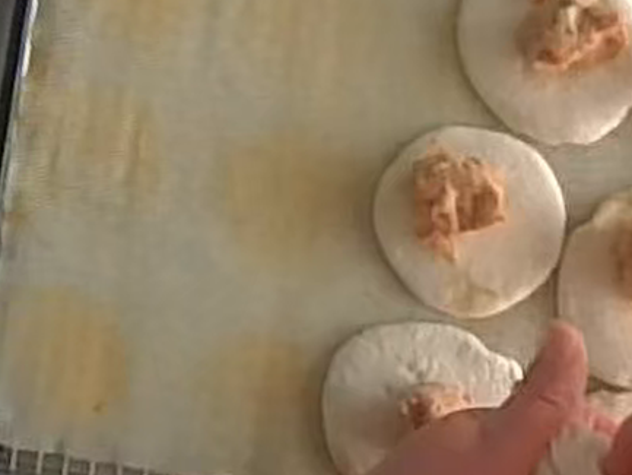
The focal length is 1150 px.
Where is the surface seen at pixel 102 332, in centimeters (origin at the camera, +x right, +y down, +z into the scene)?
(-11.2, 5.0, 59.9)

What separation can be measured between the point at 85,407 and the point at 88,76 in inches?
6.81

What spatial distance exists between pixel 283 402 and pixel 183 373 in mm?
55

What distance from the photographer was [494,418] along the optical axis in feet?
1.325

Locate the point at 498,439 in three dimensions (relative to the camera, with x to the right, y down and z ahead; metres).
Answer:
(0.062, 0.069, 0.404)

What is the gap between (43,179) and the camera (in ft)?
1.957

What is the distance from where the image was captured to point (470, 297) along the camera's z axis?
0.576m

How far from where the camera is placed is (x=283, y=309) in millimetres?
593

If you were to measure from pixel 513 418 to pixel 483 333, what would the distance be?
18.2 cm

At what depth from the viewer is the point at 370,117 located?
1.905 feet

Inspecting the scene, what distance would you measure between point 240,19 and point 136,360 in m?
0.185

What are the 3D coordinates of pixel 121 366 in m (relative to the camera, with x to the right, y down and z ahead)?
(-0.102, 0.067, 0.600)

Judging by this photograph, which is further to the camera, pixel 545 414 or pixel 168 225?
pixel 168 225

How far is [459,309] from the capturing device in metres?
0.577

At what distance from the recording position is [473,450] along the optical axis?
401 millimetres

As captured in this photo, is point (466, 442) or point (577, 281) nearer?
point (466, 442)

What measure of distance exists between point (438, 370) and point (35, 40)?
27.0 centimetres

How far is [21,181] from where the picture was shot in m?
0.596

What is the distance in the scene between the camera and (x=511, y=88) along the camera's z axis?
0.577 metres

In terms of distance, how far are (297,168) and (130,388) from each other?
0.472 ft
